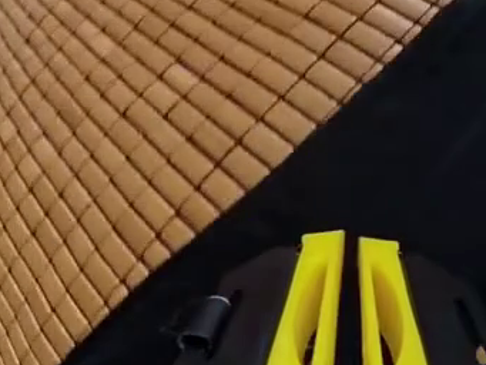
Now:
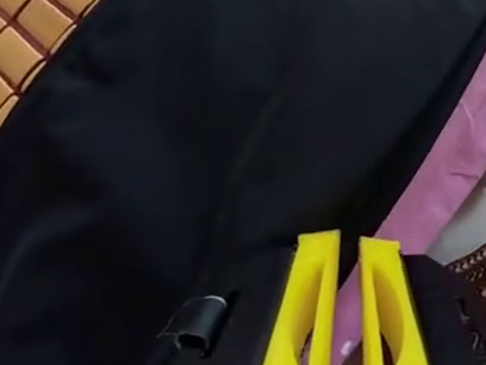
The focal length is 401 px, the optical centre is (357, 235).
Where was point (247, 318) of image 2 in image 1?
on the gripper
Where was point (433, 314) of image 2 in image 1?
on the gripper
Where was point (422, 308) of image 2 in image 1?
on the gripper
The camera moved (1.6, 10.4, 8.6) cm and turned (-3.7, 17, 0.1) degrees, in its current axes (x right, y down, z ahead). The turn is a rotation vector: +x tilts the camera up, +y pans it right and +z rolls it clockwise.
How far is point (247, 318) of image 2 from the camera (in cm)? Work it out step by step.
Match in image 1: it moves with the camera, so can't triangulate
Depth by eye ≈ 8.8 cm
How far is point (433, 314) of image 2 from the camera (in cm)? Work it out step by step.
Match in image 1: it moves with the camera, so can't triangulate
Depth by eye ≈ 9.3 cm
